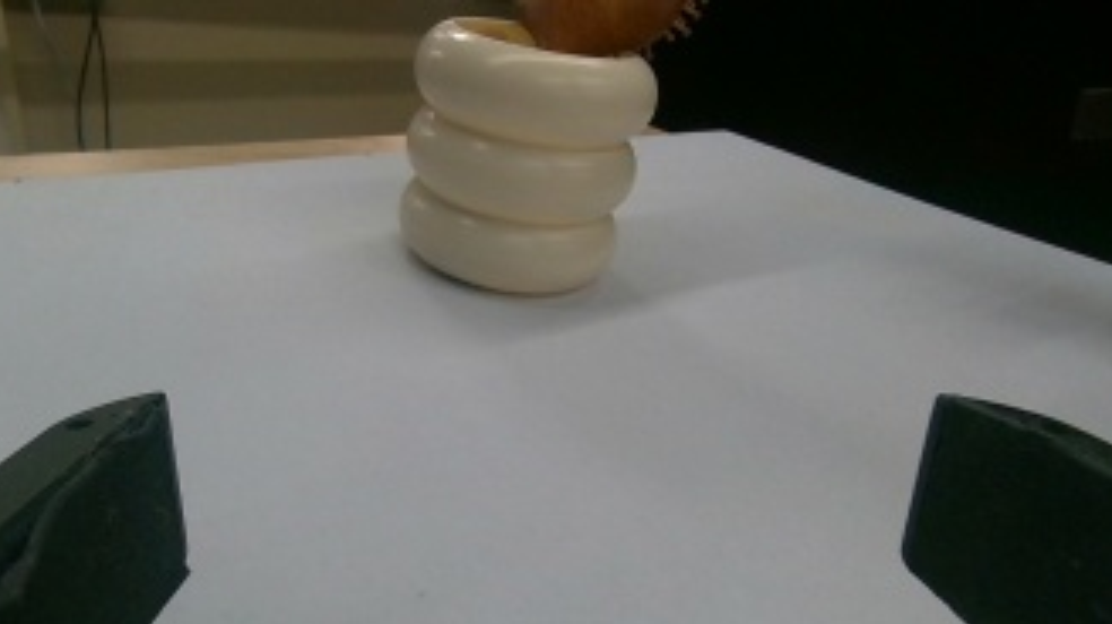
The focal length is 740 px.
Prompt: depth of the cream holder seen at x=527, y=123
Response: 28.6 centimeters

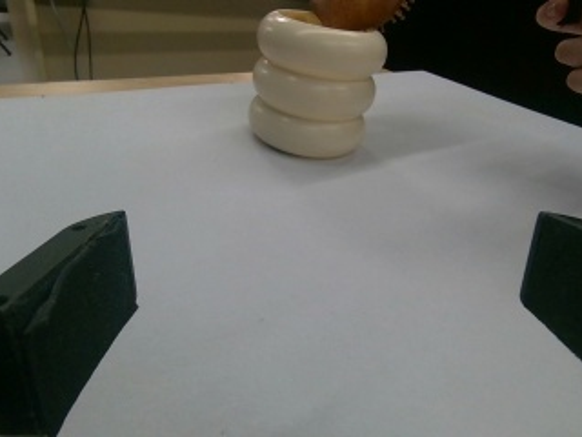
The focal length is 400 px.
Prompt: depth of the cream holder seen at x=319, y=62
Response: 28.4 centimeters

